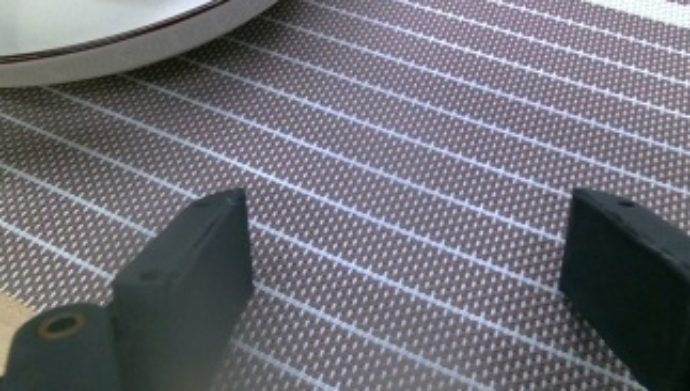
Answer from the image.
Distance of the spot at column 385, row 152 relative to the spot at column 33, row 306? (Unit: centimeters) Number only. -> 8.9
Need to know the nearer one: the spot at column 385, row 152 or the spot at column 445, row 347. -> spot at column 445, row 347
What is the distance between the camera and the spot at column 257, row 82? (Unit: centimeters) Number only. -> 13.6
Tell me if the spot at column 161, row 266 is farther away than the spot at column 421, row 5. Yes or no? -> no
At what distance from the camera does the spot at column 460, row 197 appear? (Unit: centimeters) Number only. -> 11.5
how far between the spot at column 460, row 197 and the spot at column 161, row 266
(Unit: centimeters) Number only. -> 7.4
